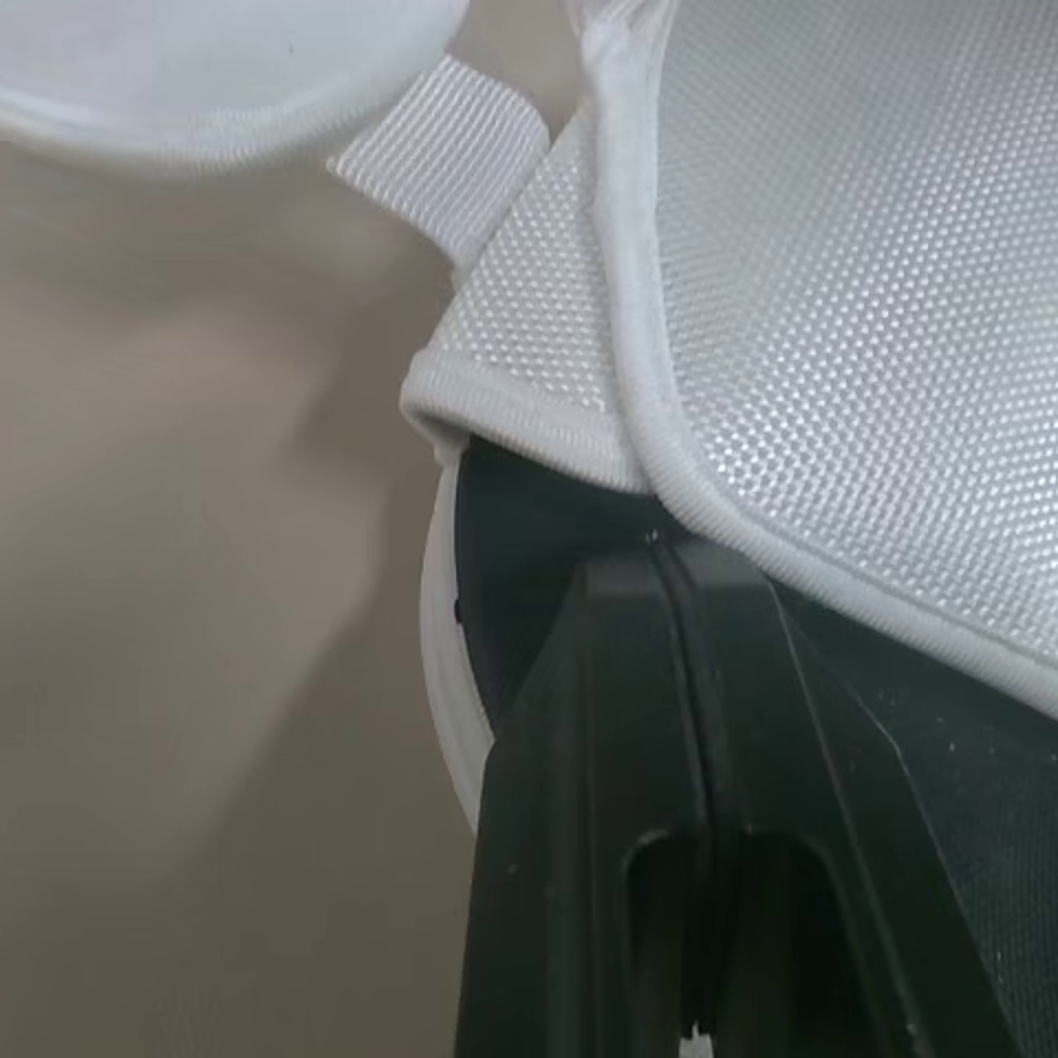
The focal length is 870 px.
How much jaw opening does the white strap near 455,153 require?
Answer: 1.8 centimeters.
What's the camera's distance to the white strap near 455,153?
1) 6.0 centimeters
2) 10.7 centimeters
3) 3.4 centimeters
4) 19.0 centimeters
Answer: 2
